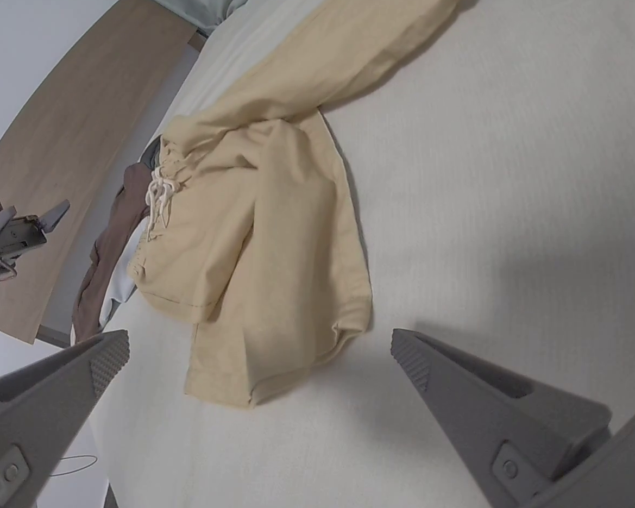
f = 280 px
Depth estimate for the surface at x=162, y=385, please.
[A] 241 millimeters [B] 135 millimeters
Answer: A
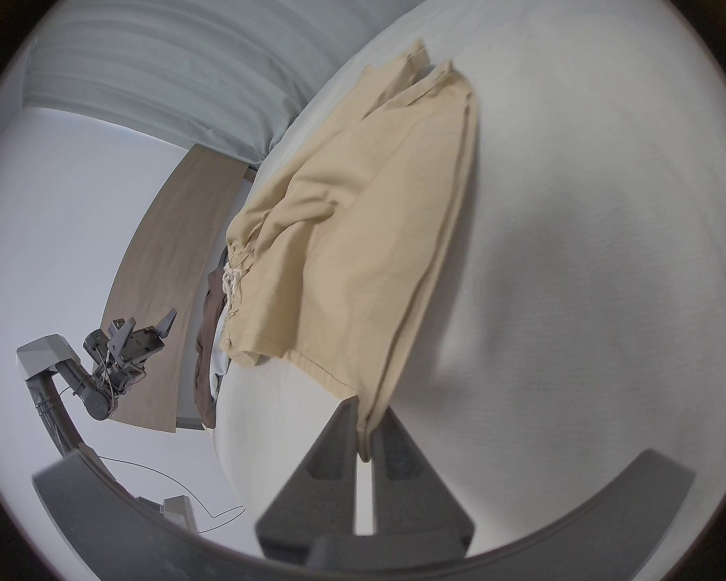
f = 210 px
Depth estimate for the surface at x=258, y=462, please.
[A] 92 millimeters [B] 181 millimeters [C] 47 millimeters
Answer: B
